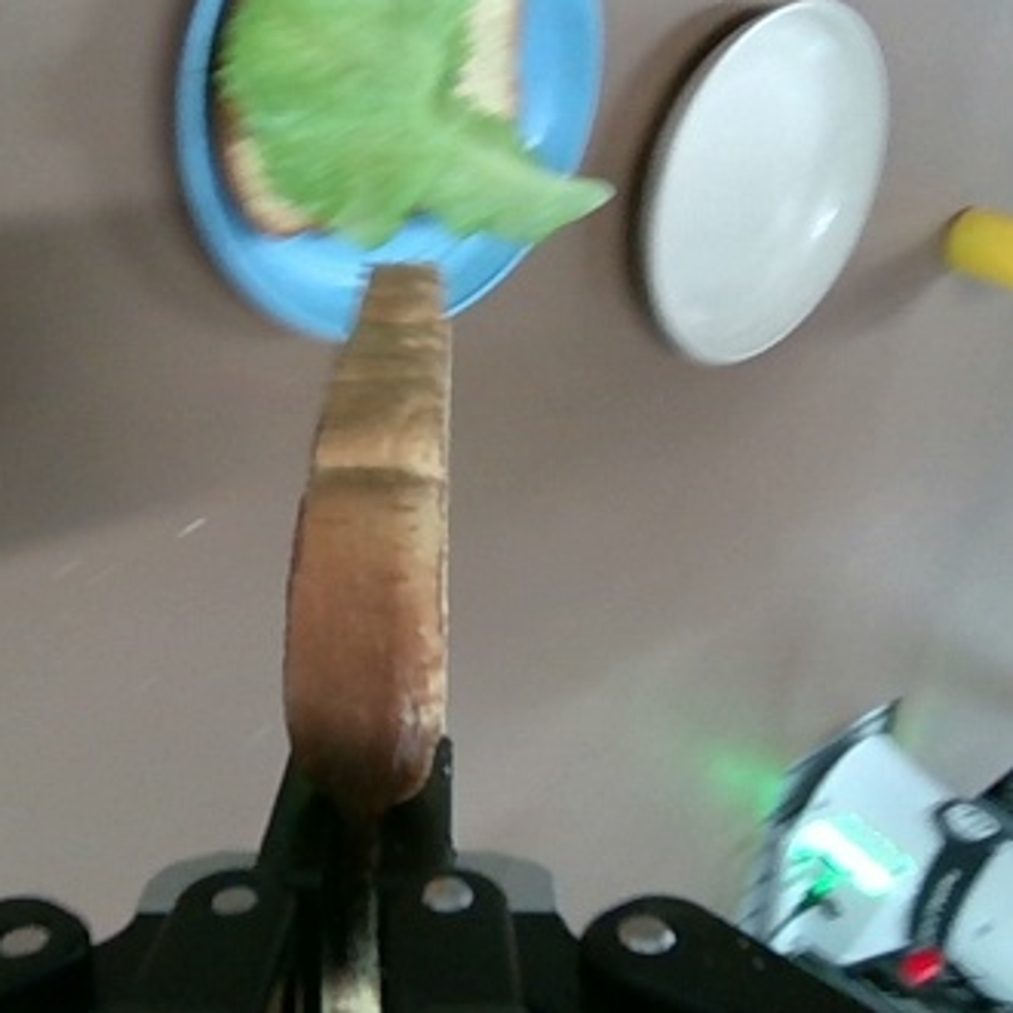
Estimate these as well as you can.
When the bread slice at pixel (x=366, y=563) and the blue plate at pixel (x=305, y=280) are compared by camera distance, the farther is the blue plate.
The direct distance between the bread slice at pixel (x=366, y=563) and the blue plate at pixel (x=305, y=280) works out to 13 in.
